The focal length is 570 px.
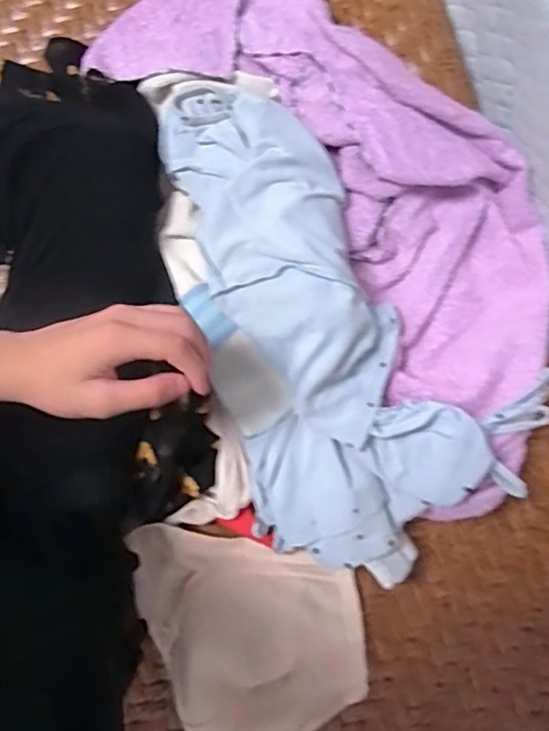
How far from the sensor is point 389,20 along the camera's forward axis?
1.891ft

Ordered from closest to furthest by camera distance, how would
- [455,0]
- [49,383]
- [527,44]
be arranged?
1. [49,383]
2. [527,44]
3. [455,0]

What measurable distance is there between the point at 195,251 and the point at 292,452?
0.659ft

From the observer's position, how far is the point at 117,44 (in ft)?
1.773

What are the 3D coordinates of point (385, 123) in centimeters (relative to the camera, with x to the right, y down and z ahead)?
(10.5, -23.2, 50.7)

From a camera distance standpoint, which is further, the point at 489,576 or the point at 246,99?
the point at 489,576

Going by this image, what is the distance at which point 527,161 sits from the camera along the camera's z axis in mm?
532

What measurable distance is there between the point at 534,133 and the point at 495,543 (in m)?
0.389

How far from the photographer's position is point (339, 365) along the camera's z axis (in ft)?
1.606

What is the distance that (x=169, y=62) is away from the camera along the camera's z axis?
0.515 meters

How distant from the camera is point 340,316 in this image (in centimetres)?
47.7

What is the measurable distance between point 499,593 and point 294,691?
8.17 inches

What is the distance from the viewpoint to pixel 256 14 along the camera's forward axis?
21.62 inches

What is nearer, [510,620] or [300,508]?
[300,508]

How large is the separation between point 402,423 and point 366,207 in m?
0.201

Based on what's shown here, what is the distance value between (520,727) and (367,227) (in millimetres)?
472

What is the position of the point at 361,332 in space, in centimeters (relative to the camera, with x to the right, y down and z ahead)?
(7.3, -3.4, 49.2)

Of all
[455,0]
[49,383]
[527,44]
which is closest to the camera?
[49,383]

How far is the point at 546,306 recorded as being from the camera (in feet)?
1.821

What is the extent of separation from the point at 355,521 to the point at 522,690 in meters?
0.237

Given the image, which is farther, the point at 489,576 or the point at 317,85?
the point at 489,576

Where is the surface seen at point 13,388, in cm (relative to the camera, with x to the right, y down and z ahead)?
(-16.7, 1.0, 36.4)

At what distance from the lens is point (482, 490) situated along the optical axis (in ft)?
1.783
